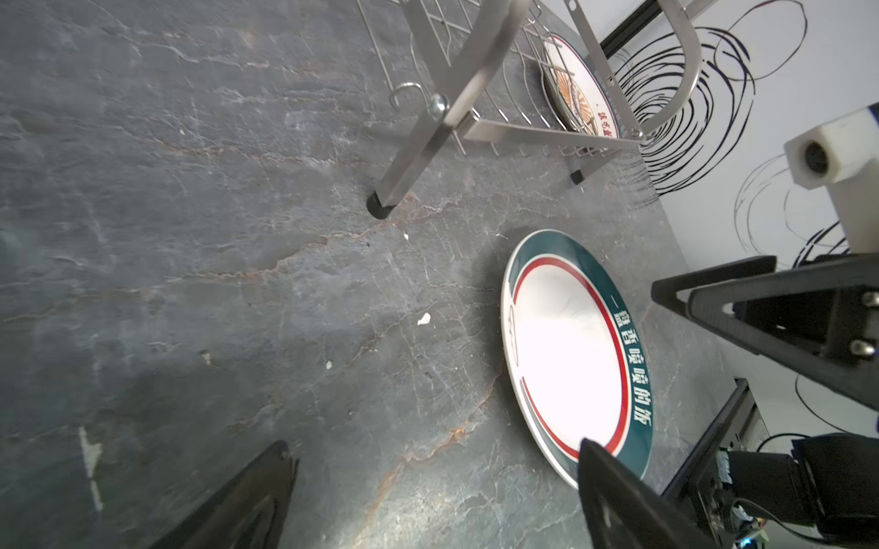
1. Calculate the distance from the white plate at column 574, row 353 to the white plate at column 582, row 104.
407 mm.
